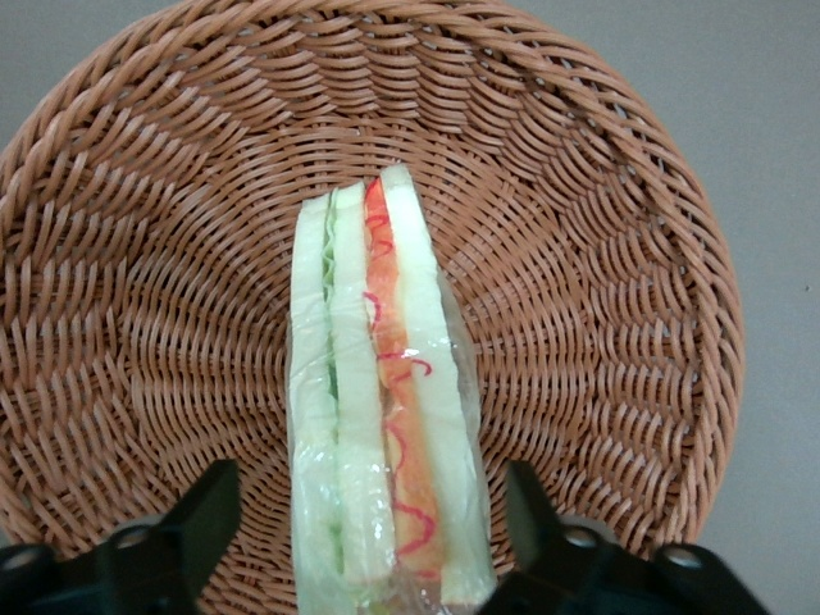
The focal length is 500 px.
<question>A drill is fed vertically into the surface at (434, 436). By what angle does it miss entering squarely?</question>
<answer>~35°</answer>
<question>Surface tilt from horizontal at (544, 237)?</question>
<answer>~9°</answer>
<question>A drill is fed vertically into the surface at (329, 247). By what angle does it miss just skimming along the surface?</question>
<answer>~48°</answer>
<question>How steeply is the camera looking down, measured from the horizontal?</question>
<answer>~82°</answer>
